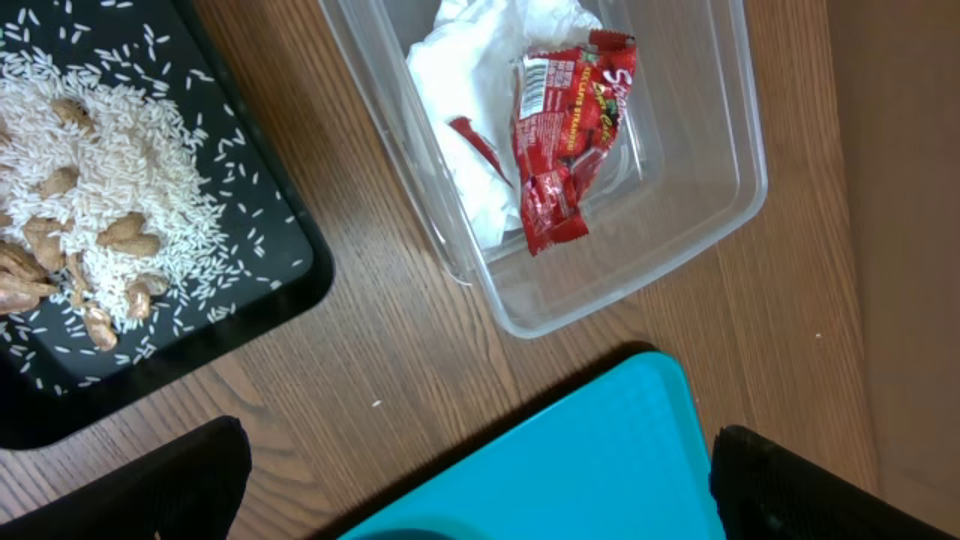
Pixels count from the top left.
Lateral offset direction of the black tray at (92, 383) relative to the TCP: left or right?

left

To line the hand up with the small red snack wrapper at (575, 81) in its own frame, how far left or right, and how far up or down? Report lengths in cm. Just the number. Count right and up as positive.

5.1, 4.9

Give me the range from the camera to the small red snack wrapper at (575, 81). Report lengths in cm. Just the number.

26.7

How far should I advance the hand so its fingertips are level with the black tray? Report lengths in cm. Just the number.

14.7

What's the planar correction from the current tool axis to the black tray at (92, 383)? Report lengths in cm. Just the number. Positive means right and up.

-22.2, -10.5

